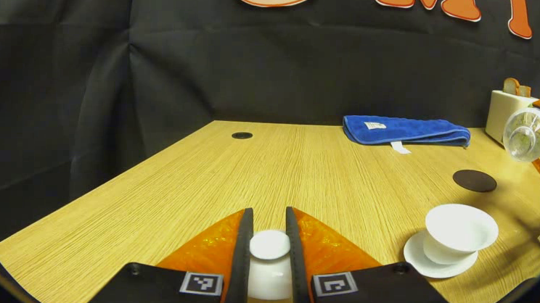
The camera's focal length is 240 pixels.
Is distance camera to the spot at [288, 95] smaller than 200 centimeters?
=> yes
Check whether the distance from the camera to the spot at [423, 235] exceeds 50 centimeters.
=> no
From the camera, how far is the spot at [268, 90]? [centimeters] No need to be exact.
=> Somewhere near 67 centimeters.
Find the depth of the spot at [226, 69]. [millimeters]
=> The camera is 642 millimeters from the spot at [226, 69].
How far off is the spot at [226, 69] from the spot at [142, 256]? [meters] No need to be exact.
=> About 0.60 meters, straight-line.
